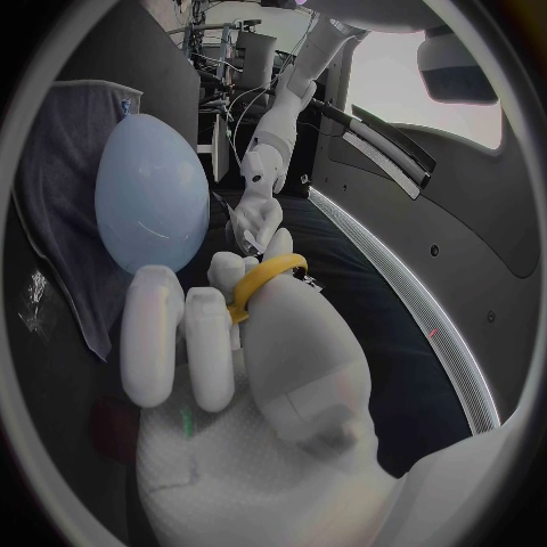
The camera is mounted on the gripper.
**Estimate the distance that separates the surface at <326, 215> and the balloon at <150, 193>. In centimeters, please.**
I'd say 248.5 cm.

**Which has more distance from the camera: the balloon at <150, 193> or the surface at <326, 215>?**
The surface at <326, 215>.

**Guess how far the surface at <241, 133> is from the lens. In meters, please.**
The surface at <241, 133> sits about 2.006 m away.

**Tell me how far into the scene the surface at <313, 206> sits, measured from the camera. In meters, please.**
Roughly 2.518 m from the viewpoint.

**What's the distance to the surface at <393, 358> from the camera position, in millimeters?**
The camera is 758 mm from the surface at <393, 358>.

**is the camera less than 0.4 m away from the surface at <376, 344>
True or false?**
false

